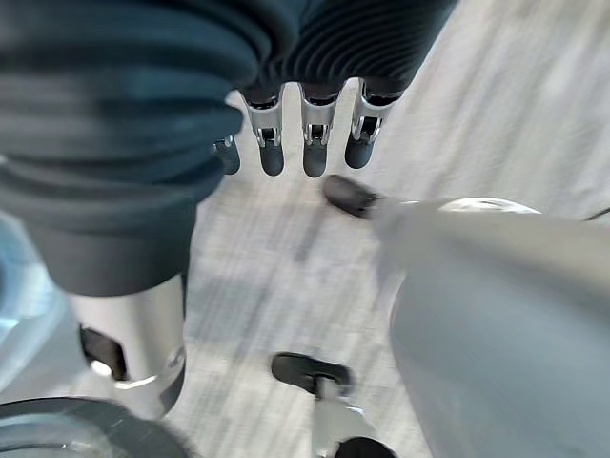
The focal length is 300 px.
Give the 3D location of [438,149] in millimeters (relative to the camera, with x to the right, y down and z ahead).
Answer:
(300, -187, 605)

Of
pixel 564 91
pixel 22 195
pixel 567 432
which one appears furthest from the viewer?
pixel 564 91

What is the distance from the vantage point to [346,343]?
651 mm

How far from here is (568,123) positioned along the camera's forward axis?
582 mm

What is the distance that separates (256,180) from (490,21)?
54.6 centimetres

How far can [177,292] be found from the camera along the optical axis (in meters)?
0.066

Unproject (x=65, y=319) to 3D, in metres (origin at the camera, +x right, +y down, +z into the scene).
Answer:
(-0.366, 0.125, 0.491)

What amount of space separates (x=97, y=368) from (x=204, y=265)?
63.0cm

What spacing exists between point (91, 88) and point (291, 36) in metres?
0.042

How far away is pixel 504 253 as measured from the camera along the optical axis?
0.611 ft

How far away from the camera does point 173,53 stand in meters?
0.046

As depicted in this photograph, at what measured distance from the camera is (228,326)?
0.685m

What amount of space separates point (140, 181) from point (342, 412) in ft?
1.653

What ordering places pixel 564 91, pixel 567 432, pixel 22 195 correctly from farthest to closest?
pixel 564 91, pixel 567 432, pixel 22 195

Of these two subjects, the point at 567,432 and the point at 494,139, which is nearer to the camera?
the point at 567,432

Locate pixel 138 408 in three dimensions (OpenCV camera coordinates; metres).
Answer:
(-0.038, 0.042, 0.076)

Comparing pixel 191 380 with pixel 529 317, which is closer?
pixel 529 317

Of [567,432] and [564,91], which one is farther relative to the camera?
[564,91]

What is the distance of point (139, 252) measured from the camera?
55 mm

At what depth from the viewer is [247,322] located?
67.7 centimetres

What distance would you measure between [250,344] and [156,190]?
26.69 inches

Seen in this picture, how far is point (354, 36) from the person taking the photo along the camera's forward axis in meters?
0.074

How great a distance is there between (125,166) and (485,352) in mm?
209
